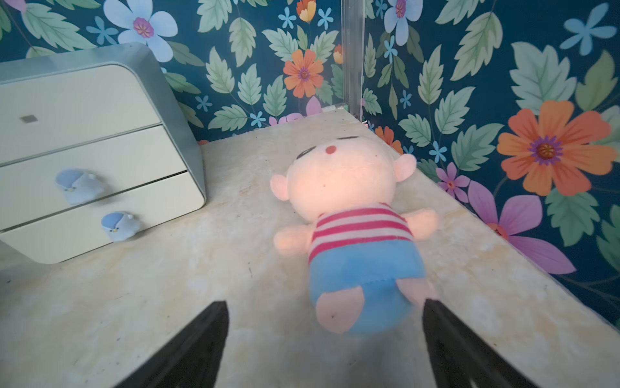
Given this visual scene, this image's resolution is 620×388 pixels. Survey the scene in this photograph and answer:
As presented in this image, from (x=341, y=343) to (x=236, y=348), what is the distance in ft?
0.27

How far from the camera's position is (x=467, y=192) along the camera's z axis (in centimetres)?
30.1

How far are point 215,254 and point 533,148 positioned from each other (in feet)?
1.13

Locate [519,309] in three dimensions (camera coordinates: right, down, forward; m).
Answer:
(0.160, 0.088, 0.171)

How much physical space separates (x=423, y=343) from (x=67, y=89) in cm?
31.9

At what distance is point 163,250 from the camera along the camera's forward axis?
245 millimetres

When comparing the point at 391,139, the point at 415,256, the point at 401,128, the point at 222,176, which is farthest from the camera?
the point at 391,139

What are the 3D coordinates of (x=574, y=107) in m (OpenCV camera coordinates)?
(0.219, -0.066, 0.184)

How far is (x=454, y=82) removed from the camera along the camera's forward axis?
27.5cm

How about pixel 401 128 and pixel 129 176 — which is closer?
pixel 129 176

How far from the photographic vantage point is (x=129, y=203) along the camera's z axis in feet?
0.77

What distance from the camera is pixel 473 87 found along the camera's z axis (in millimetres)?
255

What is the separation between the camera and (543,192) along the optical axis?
0.725 feet

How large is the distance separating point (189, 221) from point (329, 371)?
0.727 feet

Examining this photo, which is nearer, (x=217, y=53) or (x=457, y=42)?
(x=457, y=42)

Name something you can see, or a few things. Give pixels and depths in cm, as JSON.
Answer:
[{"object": "drawer cabinet", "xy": [83, 151], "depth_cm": 18.2}, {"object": "striped-shirt doll", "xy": [356, 215], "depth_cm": 17.1}]

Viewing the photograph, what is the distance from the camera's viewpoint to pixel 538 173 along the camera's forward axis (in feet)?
0.72

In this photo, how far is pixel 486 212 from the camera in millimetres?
283
